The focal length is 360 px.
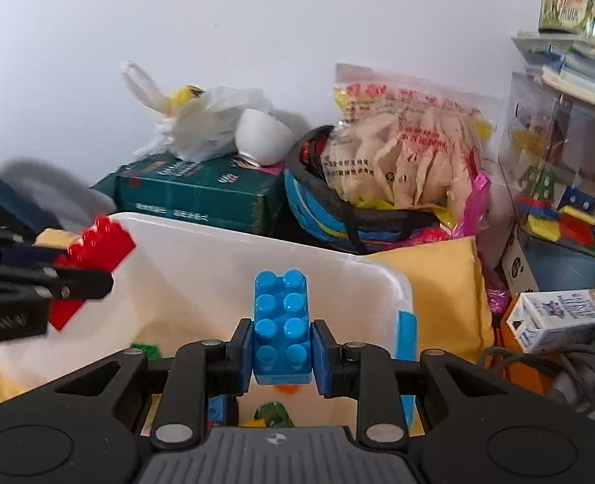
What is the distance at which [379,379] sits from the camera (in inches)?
3.05

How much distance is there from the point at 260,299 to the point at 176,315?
24.5 cm

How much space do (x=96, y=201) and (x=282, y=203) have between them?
1.940 ft

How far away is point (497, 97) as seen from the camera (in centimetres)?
48.3

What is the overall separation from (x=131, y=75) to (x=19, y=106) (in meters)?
0.647

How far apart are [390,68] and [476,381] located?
1.787 ft

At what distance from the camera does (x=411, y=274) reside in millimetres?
354

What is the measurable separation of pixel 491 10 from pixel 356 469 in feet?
1.978

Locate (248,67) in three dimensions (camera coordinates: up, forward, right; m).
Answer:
(0.301, 0.564, -0.081)

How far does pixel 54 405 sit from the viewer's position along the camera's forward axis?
0.053m

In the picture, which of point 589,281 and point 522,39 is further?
point 522,39

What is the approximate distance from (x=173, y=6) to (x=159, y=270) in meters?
0.506

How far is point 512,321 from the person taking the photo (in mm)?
280

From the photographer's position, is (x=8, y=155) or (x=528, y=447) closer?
(x=528, y=447)

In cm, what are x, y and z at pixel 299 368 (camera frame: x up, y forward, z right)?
(-4.3, 11.8, 0.1)

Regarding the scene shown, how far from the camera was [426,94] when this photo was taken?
0.485m

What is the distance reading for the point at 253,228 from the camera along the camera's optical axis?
494 mm

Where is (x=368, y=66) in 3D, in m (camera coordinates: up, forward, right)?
(0.278, 0.517, 0.115)

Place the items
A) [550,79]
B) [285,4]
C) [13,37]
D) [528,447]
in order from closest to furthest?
[528,447] < [550,79] < [285,4] < [13,37]

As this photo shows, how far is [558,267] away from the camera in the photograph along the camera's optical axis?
13.43 inches

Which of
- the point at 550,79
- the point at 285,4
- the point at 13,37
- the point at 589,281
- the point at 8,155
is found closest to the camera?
the point at 550,79

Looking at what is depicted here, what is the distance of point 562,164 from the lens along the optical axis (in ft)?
1.050

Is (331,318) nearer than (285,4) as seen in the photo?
Yes
